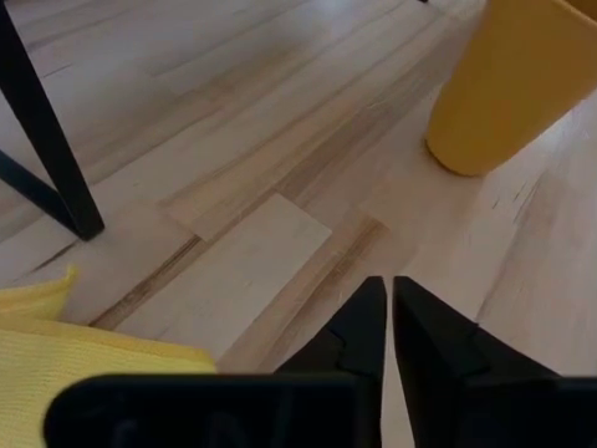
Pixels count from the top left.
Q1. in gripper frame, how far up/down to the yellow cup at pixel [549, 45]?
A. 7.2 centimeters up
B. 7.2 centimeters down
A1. A.

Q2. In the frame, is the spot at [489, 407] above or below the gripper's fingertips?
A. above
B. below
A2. B.

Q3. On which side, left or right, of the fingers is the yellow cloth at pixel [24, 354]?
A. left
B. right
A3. A.

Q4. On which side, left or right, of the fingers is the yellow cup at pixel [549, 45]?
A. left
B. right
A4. B.

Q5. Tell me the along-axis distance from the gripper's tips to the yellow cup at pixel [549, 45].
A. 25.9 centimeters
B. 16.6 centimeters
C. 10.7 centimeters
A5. C.

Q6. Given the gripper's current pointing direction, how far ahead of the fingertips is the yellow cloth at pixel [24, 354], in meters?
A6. 0.022 meters

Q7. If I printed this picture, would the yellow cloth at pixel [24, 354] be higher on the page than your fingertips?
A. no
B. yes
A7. A.

